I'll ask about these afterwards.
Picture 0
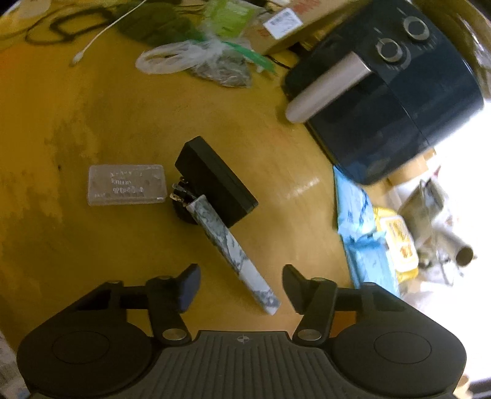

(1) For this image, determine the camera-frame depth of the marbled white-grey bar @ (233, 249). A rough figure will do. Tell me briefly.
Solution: 17 cm.
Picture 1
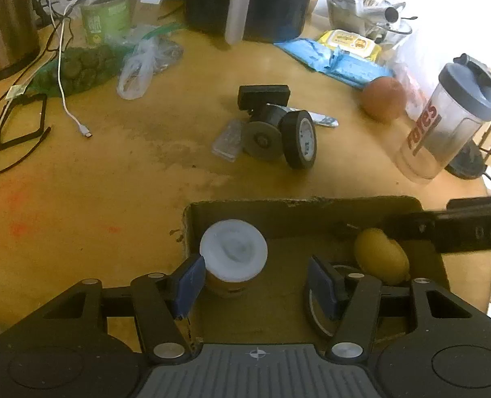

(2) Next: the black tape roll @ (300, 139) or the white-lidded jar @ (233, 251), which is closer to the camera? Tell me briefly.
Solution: The white-lidded jar, I think.
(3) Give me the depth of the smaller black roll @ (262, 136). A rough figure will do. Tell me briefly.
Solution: It's 35 cm away.
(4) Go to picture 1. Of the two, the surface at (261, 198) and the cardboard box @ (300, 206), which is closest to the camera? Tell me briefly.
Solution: Closer: the cardboard box @ (300, 206)
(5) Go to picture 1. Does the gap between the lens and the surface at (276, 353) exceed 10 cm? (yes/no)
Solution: No.
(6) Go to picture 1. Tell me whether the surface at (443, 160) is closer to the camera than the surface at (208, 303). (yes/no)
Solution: No.
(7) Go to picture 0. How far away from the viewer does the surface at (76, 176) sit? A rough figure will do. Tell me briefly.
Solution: The camera is 15 cm from the surface at (76, 176).
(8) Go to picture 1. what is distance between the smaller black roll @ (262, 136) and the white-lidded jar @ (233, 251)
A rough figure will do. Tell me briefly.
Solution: Estimated: 16 cm.
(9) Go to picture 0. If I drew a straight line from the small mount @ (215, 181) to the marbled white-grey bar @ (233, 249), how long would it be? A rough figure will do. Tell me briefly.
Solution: About 5 cm.
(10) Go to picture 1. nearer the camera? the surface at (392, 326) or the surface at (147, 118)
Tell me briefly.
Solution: The surface at (392, 326) sits closer.
